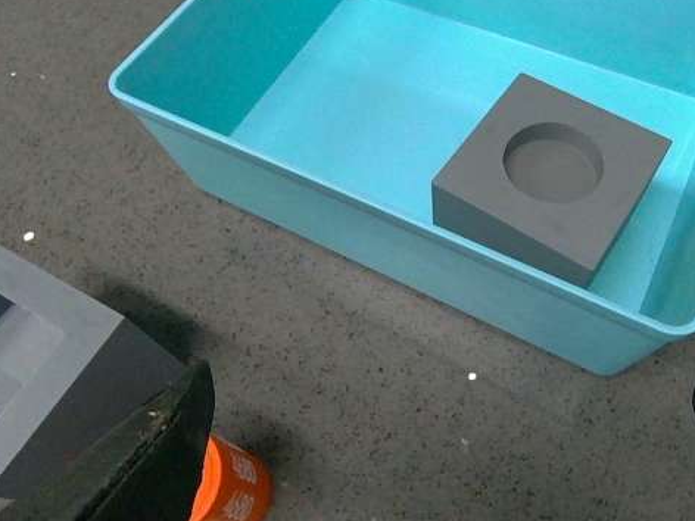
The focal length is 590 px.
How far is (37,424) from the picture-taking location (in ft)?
0.83

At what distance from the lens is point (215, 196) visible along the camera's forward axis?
40.7 cm

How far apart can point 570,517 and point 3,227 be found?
402 mm

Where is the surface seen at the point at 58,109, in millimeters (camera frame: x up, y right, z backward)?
(117, -224, -468)

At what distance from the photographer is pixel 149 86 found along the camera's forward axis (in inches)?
13.64

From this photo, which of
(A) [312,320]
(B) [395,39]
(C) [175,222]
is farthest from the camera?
(B) [395,39]

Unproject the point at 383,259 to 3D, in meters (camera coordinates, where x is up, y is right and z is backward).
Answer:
(0.001, 0.021, -0.333)

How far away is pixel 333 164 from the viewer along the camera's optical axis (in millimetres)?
401

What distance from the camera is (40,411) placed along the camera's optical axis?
256 millimetres

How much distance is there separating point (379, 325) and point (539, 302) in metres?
0.11

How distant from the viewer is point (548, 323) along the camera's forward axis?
28.3 cm

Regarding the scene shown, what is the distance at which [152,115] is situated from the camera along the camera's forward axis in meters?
0.32

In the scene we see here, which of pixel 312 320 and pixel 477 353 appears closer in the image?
pixel 477 353

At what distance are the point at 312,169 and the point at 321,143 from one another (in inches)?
0.92

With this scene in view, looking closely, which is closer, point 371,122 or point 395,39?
point 371,122

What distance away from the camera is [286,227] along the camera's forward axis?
0.38 m

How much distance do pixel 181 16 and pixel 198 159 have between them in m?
0.08

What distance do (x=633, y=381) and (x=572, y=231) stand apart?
0.346 feet

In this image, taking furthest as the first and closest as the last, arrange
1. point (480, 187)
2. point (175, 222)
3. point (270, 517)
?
point (175, 222) → point (270, 517) → point (480, 187)

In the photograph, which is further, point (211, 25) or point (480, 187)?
point (211, 25)

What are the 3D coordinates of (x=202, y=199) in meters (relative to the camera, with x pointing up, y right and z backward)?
(0.042, -0.098, -0.408)

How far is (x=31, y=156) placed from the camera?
17.65 inches

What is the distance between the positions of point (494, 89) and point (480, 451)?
0.832ft
